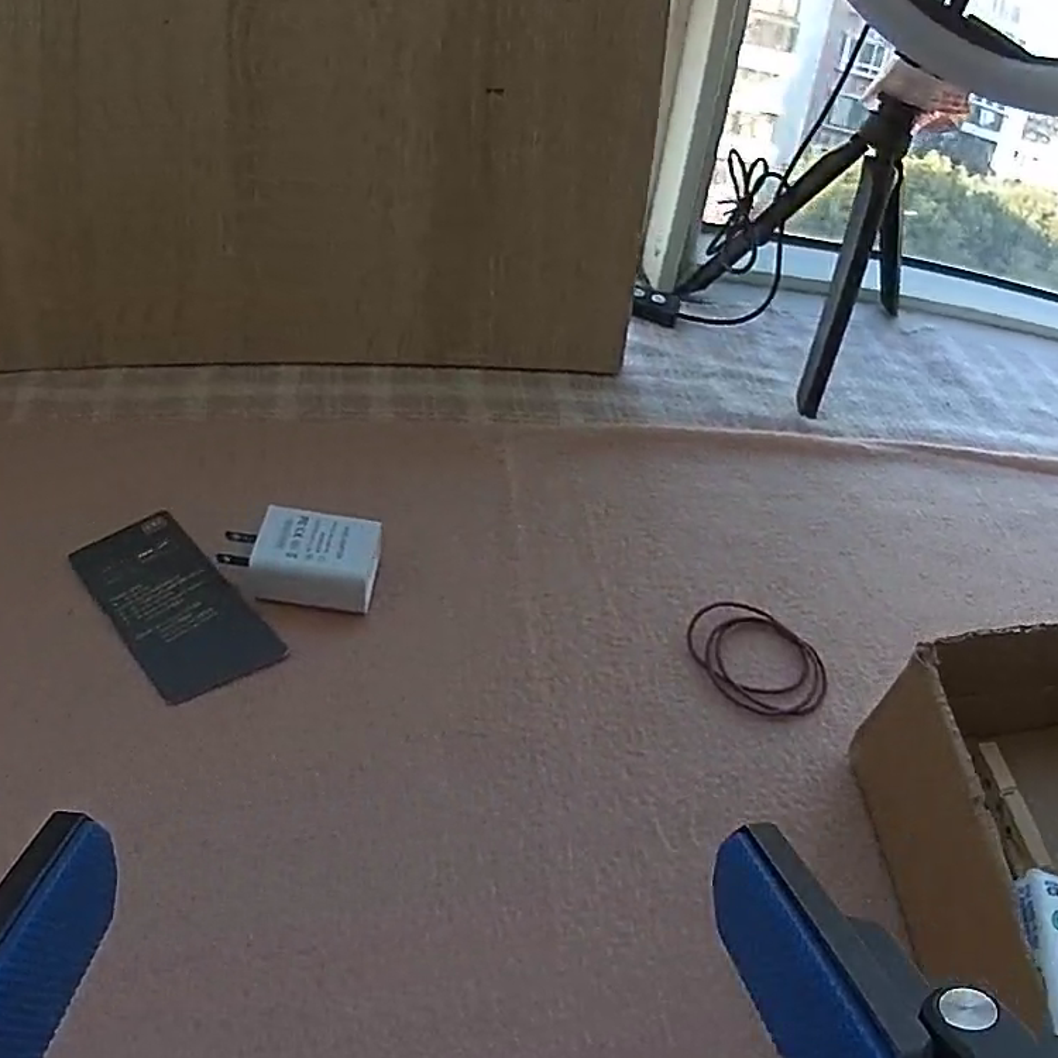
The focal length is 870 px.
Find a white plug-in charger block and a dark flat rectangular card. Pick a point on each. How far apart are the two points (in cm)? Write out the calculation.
White plug-in charger block: pixel (316, 559), depth ≈ 33.1 cm
Dark flat rectangular card: pixel (179, 604), depth ≈ 33.9 cm
Offset across the image ≈ 5.9 cm
Depth offset = 33.9 - 33.1 = 0.8 cm
Distance = √(offset across the image² + depth offset²) = √(5.9² + 0.8²) = 6.0 cm
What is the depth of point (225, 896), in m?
0.261
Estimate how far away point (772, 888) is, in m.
0.094
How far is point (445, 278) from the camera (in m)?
0.431
